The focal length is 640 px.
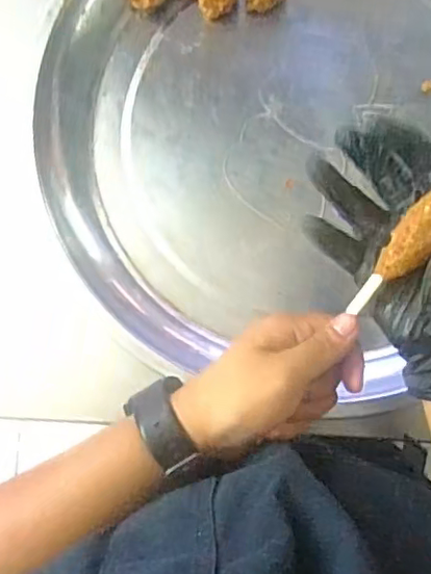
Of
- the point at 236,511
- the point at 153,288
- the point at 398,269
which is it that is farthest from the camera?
the point at 153,288

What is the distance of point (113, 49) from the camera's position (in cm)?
59.0

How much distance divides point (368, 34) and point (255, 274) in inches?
9.66

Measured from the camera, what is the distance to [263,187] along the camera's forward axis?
1.860ft

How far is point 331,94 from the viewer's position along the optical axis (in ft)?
1.901

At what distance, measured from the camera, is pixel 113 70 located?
59.0 centimetres

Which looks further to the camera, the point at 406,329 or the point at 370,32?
the point at 370,32

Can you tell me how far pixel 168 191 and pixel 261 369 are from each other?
0.259 metres

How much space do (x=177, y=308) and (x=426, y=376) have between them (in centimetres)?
25.1

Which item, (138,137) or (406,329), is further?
(138,137)

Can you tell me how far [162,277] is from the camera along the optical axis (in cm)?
56.1

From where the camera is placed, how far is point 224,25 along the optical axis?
0.600 m

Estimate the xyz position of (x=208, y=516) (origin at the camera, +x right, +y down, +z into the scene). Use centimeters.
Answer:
(-0.3, 11.5, 31.4)

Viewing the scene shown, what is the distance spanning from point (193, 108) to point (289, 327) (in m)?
0.286

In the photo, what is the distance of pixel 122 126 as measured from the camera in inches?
22.86

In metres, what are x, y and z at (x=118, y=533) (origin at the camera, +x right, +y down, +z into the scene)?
(-0.049, 0.126, 0.322)

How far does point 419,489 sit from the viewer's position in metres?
0.360

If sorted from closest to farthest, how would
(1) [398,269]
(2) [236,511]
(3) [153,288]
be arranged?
(2) [236,511] → (1) [398,269] → (3) [153,288]

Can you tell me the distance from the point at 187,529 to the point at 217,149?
361mm

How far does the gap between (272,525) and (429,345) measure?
0.140 metres

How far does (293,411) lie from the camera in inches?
14.42

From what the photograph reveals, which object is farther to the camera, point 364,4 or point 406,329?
point 364,4

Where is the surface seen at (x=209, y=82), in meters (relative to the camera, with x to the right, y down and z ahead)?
(-0.004, -0.183, 0.590)
